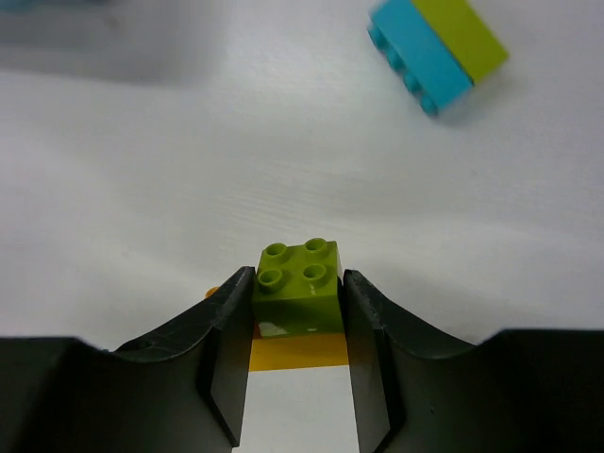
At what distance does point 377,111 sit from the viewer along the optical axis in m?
0.23

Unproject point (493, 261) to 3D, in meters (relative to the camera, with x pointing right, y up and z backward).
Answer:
(0.115, -0.022, -0.218)

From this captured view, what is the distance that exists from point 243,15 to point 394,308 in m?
0.23

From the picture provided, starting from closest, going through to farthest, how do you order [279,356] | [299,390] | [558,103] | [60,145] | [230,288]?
[230,288]
[279,356]
[558,103]
[299,390]
[60,145]

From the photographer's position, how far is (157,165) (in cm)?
28.1

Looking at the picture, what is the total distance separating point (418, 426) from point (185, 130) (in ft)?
0.83

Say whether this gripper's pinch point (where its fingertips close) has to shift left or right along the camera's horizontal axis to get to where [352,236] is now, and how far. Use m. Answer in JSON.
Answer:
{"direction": "right", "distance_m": 0.035}

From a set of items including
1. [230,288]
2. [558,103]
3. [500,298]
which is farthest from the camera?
[500,298]

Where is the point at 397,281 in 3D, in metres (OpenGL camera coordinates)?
(0.063, -0.036, -0.237)

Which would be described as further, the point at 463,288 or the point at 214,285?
the point at 214,285

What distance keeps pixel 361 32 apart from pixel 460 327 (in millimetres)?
190

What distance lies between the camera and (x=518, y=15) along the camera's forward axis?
19.7cm

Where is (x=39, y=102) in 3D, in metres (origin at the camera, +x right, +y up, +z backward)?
(-0.218, 0.103, -0.309)

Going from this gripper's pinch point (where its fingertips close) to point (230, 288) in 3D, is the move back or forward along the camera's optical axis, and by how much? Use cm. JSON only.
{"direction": "back", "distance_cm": 2.9}

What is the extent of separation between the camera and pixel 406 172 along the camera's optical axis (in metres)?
0.23

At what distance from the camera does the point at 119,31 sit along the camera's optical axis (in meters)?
0.28

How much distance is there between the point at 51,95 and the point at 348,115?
0.25 meters

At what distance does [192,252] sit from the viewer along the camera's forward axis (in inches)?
11.12

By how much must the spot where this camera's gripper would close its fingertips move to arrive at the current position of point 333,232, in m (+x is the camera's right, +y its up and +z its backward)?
(0.023, 0.016, -0.097)

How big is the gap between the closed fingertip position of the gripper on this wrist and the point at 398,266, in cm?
10.8

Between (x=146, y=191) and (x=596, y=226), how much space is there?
11.61 inches

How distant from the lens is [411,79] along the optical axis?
0.19m

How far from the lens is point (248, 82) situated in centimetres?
24.9

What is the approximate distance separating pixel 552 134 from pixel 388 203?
0.312 feet

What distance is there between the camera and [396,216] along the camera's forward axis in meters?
0.23

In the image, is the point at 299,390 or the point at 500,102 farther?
the point at 299,390

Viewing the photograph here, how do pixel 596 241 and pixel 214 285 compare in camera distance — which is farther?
pixel 214 285
